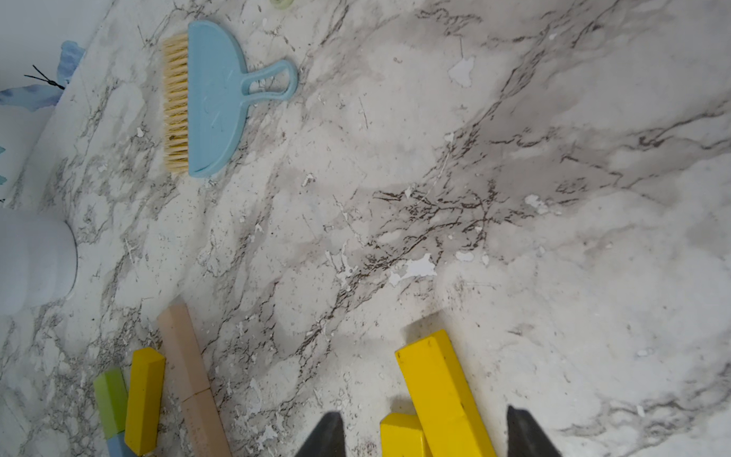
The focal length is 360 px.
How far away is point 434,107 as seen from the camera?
0.674ft

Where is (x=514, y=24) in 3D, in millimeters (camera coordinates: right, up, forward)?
(79, 100, 178)

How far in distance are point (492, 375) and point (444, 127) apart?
0.133m

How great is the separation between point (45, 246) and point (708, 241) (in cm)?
59.2

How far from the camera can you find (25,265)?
1.421 feet

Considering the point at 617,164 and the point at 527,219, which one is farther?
the point at 527,219

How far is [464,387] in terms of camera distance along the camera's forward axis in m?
0.190

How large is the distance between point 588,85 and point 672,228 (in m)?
0.073

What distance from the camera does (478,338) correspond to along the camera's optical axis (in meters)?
0.191

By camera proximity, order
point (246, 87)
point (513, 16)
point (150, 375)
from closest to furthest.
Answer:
1. point (513, 16)
2. point (246, 87)
3. point (150, 375)

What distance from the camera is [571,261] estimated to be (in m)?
0.163

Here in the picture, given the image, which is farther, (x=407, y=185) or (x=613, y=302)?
(x=407, y=185)

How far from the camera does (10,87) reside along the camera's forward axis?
0.515 m

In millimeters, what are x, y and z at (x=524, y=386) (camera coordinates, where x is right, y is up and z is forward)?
(84, -78, 177)

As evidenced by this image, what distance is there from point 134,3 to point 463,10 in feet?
1.197

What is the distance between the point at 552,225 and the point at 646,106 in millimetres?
64

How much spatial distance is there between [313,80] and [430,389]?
8.08 inches

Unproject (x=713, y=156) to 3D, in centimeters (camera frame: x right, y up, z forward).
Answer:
(14.6, 2.8, 13.0)

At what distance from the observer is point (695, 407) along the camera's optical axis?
0.134 m

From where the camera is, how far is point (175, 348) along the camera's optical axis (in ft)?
1.098

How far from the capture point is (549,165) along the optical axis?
16.8cm

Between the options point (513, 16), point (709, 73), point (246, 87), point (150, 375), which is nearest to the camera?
point (709, 73)

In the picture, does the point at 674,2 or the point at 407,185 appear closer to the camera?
the point at 674,2
